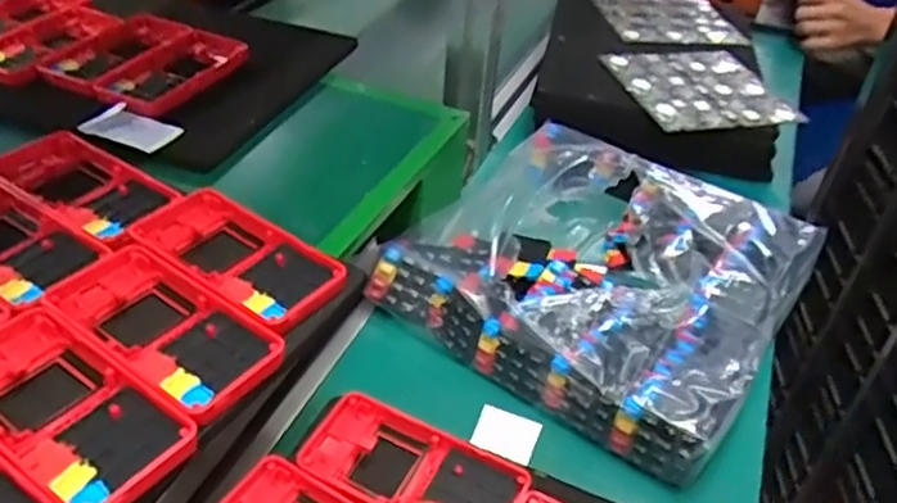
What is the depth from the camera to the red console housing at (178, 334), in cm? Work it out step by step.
Opposite edges: (93, 264), (249, 392)
True size parallel to the image plane ≈ 10.5 cm
Size in the image = √((249 - 93)² + (392 - 264)²) = 202 px
Focal length ≈ 760 px
Distance = focal length · true size / size in the image = 760 · 10.5 / 202 = 39.5 cm
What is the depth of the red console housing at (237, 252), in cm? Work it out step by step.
Opposite edges: (167, 204), (323, 306)
True size parallel to the image plane ≈ 10.9 cm
Size in the image = √((323 - 167)² + (306 - 204)²) = 186 px
Distance = focal length · true size / size in the image = 760 · 10.9 / 186 = 44.5 cm
